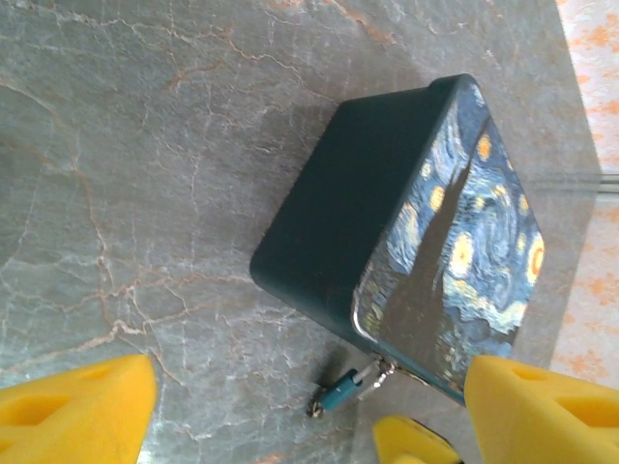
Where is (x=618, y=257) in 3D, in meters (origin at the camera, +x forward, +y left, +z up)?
(0.669, -0.557, -0.044)

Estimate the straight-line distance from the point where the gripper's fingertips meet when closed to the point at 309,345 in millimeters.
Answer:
143

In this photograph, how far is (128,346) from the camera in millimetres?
161

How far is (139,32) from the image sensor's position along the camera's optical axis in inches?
5.81

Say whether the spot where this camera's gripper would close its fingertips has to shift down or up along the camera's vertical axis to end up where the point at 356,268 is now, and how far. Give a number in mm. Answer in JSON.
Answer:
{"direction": "up", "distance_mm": 21}

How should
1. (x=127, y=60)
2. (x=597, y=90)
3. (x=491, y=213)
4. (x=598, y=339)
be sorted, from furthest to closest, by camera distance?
(x=598, y=339) > (x=597, y=90) > (x=491, y=213) > (x=127, y=60)

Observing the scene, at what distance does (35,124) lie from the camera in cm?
13.0

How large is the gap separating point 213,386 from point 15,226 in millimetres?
114

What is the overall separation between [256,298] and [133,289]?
0.210 ft

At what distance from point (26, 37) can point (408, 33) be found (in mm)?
221

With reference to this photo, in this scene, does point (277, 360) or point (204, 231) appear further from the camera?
point (277, 360)

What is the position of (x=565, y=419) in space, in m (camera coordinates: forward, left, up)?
(0.062, -0.043, -0.031)

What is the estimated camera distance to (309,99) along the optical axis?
208mm

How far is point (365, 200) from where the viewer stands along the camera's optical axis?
6.40 inches

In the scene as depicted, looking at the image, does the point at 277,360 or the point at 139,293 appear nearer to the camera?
the point at 139,293

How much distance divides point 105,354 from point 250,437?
0.099m

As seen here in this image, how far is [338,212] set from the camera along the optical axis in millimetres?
170

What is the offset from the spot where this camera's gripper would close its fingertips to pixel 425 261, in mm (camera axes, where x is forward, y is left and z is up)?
(73, -52, 22)

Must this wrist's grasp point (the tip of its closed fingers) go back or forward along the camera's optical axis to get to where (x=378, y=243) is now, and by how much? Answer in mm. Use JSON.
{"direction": "forward", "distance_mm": 52}

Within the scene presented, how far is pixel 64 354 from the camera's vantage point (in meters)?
0.145

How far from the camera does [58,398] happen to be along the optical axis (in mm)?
70

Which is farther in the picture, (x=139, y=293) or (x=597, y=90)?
(x=597, y=90)

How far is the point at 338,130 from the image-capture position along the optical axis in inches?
8.19

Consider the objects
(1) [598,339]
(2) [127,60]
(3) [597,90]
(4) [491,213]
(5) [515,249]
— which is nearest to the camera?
(2) [127,60]

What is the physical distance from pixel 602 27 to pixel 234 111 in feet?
1.711

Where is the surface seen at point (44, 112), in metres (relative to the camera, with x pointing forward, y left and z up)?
(0.131, 0.091, 0.042)

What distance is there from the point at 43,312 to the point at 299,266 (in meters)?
0.099
